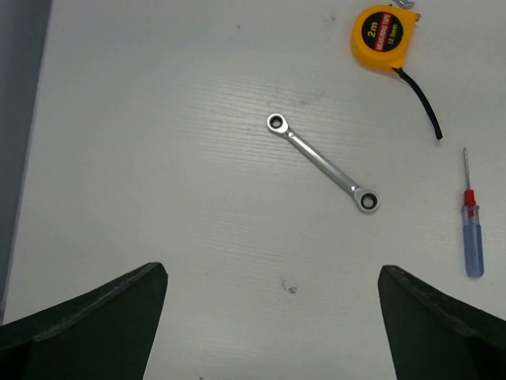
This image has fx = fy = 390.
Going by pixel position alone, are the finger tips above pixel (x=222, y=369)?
yes

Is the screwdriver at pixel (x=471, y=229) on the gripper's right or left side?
right

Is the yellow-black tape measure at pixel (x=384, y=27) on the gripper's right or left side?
right

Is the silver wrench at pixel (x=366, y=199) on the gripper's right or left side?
right

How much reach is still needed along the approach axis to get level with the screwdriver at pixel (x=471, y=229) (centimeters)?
15.3 cm

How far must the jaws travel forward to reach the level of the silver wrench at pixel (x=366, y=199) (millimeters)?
181 mm

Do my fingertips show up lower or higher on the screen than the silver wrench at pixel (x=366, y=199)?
lower

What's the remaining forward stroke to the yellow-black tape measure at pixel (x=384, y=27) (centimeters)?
29.6 cm

